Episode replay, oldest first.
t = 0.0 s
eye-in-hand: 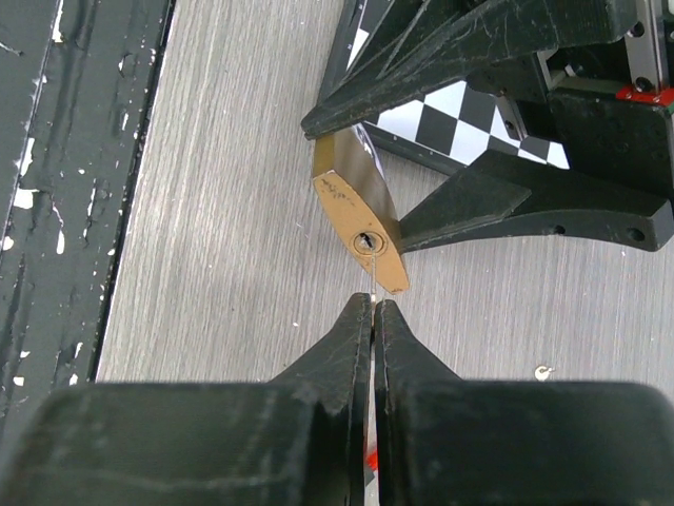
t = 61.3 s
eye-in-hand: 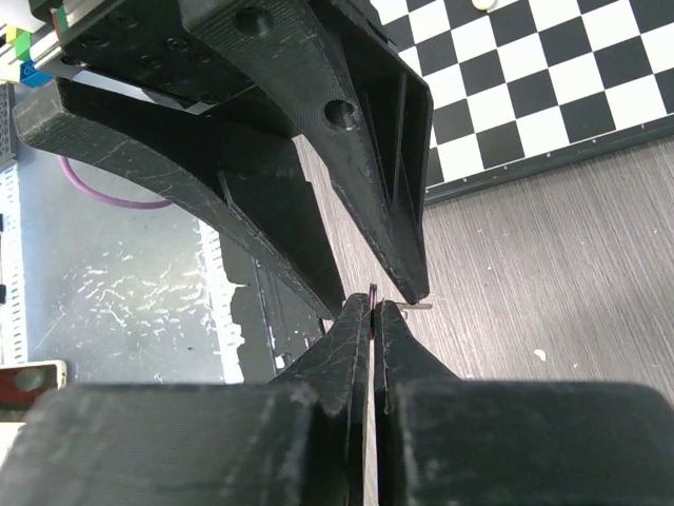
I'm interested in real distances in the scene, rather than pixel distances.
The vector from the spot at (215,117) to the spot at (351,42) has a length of 2.2 inches.
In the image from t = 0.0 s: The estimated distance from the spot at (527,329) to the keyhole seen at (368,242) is 12.7 inches.
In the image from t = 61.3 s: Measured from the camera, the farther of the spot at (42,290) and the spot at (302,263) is the spot at (42,290).
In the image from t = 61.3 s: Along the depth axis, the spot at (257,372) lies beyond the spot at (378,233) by 13.4 inches.
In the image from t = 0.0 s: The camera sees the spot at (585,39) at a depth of 4.8 inches.
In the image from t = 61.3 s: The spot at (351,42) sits 5.0 inches from the camera.
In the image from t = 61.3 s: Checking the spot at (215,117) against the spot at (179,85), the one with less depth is the spot at (179,85).
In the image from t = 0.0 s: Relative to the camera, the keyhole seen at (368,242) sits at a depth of 7.1 inches.
